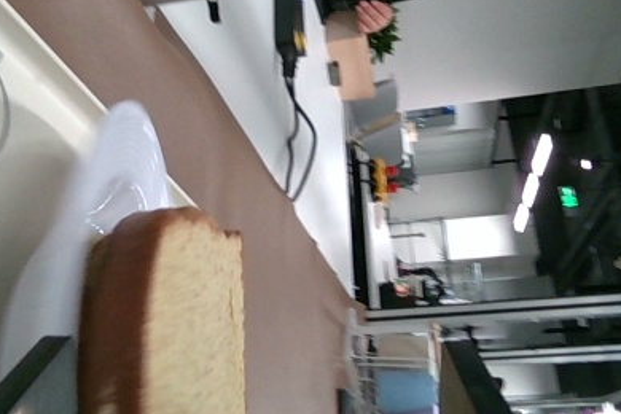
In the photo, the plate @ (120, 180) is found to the left of the gripper.
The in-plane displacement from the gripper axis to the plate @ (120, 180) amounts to 7.3 centimeters left and 3.3 centimeters up.
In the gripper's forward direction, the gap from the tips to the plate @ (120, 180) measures 12.6 centimeters.
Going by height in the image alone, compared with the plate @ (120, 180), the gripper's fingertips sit lower.
